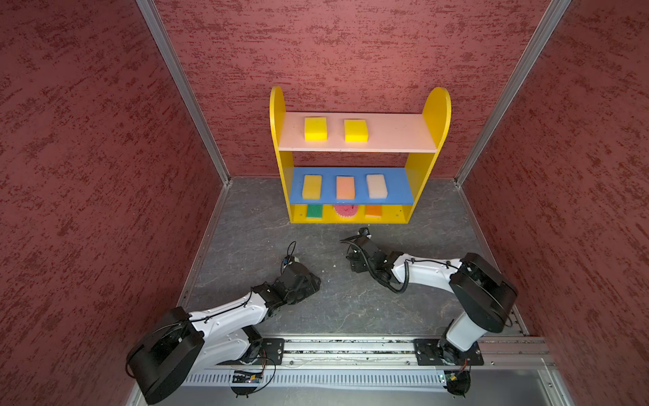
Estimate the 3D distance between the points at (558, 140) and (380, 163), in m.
0.643
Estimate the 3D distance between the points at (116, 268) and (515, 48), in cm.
137.9
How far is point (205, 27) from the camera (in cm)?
77.3
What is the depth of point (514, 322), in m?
0.840
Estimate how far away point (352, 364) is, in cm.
73.6
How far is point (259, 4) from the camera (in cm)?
71.9
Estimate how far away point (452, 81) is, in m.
0.901
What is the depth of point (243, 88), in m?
0.917
